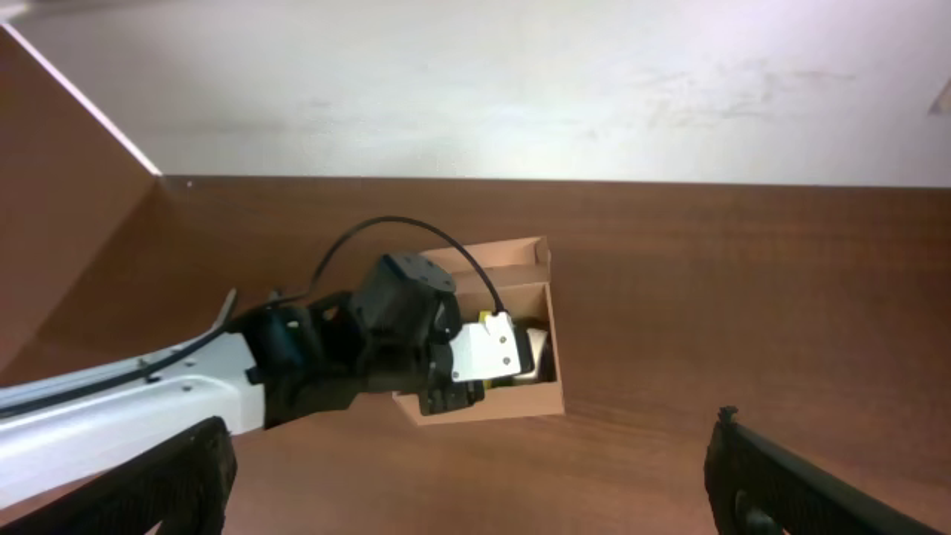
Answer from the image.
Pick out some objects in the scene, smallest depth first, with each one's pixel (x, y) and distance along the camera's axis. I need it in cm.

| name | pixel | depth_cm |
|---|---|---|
| white object | [486, 349] | 45.5 |
| brown cardboard box | [519, 269] | 70.1 |

